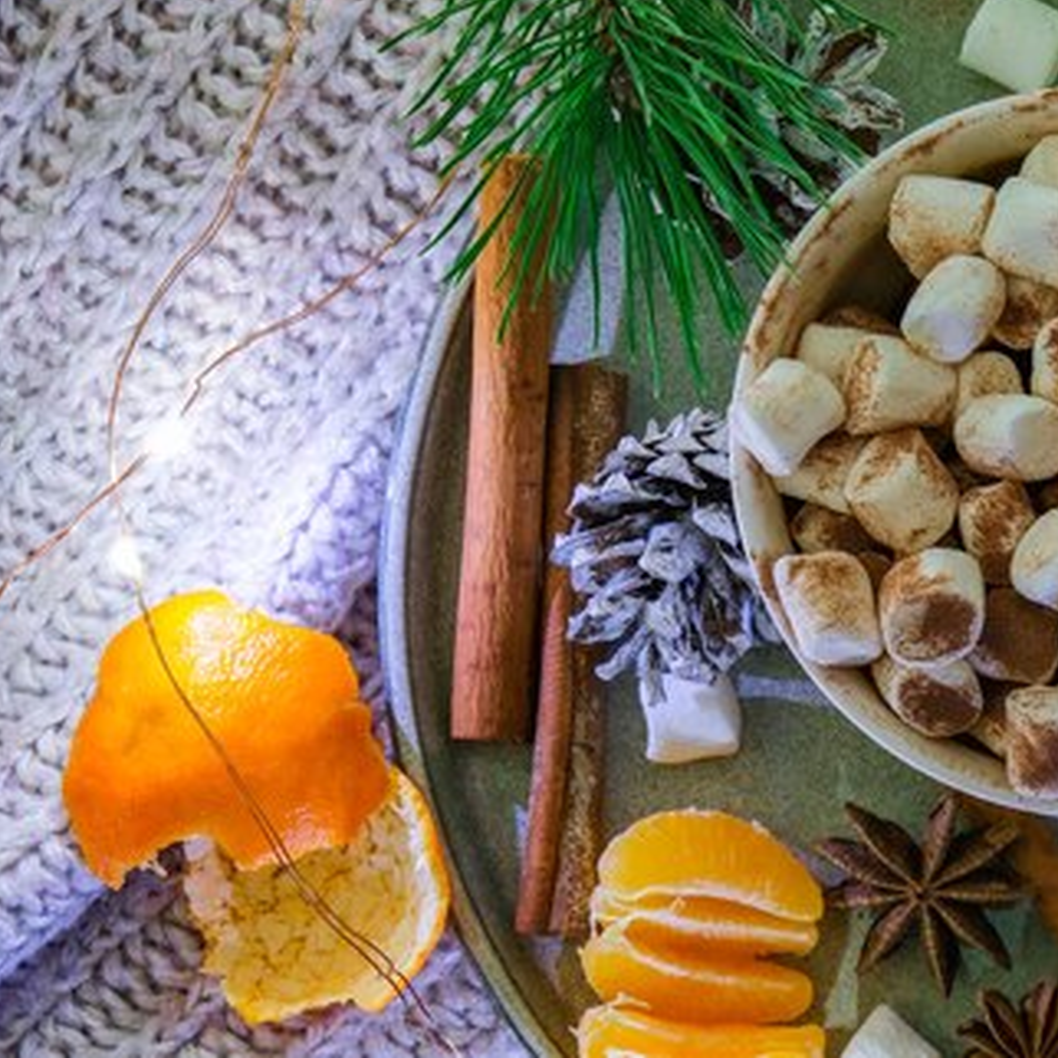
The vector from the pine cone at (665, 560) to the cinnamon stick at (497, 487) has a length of 1.4 in.
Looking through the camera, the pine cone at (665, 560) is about 21.4 in away.
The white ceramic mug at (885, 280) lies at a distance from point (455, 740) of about 4.3 in.
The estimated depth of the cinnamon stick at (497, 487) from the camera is 22.2 in.
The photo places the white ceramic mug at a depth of 20.8 in.
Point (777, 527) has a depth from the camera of 20.2 in.
